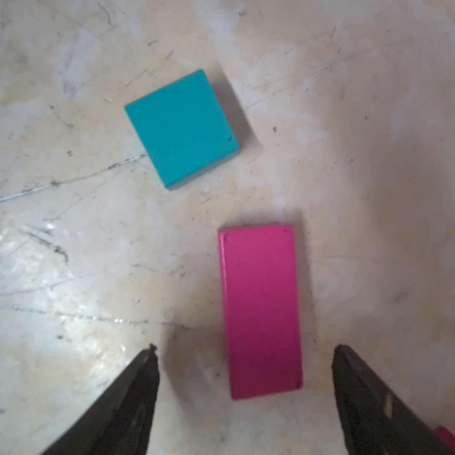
Which way and how far, horizontally and vertically, to line the fingers up with the teal square at (181, 128)? In mm, please. 22 millimeters to the left / 76 millimeters up
Which way and how far, horizontally and vertically, to line the fingers up with the flat magenta rectangle at (261, 310)? In mm, please. 7 millimeters to the right / 18 millimeters up
what is distance of the flat magenta rectangle at (261, 310) to the camera
In mm, please. approximately 95 millimeters
If the hand keeps moving straight where it points, how far until the fingertips are level with the teal square at (181, 128)? In mm, please. approximately 31 millimeters
